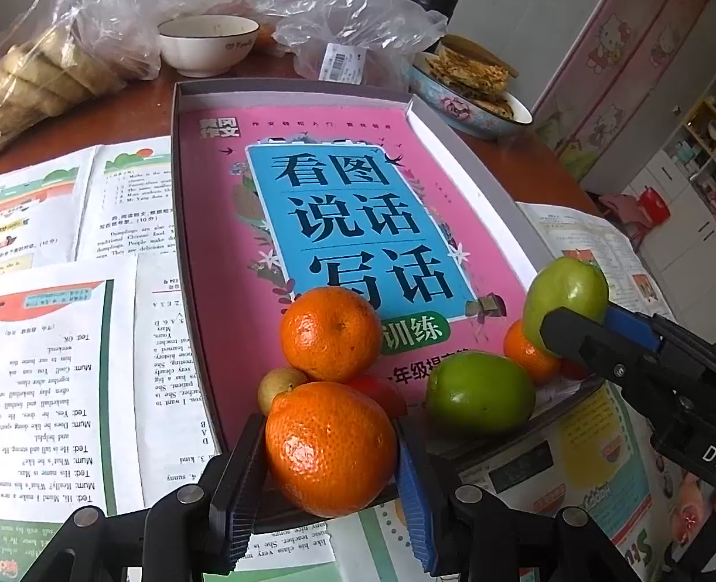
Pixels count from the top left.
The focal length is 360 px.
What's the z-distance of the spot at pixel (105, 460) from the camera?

I'd say 4.5 in.

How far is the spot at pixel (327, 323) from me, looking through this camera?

Close to 5.4 in.

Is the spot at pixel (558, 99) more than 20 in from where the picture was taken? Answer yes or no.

yes

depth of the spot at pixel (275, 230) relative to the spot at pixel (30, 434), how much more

Close to 3.8 in.

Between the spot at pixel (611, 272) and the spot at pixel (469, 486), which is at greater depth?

The spot at pixel (611, 272) is further.

